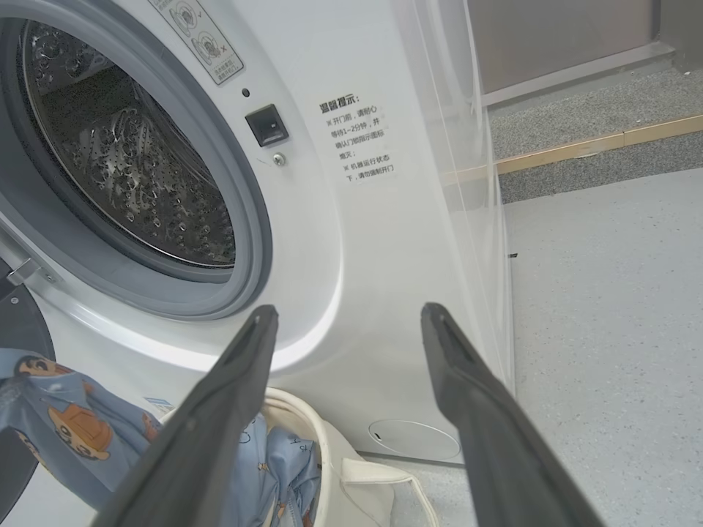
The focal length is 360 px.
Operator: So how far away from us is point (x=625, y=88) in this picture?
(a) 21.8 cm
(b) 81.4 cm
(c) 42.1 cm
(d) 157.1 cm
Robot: b
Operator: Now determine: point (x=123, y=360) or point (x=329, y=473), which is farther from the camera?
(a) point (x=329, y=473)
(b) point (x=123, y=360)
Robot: b
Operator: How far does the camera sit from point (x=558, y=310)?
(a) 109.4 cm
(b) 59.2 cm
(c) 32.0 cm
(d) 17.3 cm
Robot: b
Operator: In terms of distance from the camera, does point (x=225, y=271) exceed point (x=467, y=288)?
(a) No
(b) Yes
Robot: b
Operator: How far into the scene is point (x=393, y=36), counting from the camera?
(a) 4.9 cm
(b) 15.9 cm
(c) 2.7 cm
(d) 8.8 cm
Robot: b
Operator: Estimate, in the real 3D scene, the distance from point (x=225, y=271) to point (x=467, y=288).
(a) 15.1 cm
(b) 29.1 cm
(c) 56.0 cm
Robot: b
